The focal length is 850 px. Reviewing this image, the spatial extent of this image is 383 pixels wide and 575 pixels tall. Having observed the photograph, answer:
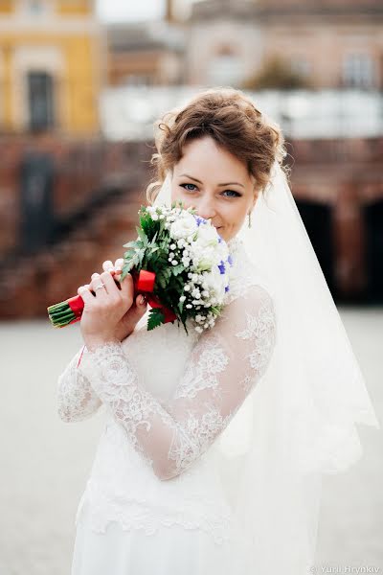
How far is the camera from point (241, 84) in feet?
86.5

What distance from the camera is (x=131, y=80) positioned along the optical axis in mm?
36688

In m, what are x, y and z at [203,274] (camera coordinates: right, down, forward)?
(0.03, -0.03, 2.13)

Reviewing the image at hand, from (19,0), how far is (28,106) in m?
3.52

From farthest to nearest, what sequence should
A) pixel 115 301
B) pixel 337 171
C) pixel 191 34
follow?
pixel 191 34, pixel 337 171, pixel 115 301

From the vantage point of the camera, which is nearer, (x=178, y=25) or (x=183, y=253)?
(x=183, y=253)

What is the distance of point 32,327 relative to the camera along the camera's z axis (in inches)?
666

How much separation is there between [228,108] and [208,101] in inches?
3.1

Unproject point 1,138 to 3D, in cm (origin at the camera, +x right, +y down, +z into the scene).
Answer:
(-453, -355, 2030)

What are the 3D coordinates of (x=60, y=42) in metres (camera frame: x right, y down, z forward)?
(-4.13, -7.73, 26.92)

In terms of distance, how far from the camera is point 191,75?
112 ft

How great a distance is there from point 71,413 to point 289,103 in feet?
60.9

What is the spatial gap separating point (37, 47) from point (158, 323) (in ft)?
86.3

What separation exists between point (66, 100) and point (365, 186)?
9647 mm

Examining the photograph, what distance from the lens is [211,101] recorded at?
7.68 ft

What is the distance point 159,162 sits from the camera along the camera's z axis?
8.52 ft

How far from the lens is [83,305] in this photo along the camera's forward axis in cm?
223

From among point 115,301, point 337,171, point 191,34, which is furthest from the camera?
point 191,34

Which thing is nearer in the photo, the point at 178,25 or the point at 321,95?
the point at 321,95

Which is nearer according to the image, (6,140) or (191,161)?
(191,161)

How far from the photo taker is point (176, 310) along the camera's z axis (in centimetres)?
216

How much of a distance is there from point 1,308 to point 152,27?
929 inches

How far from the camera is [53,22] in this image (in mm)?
26906
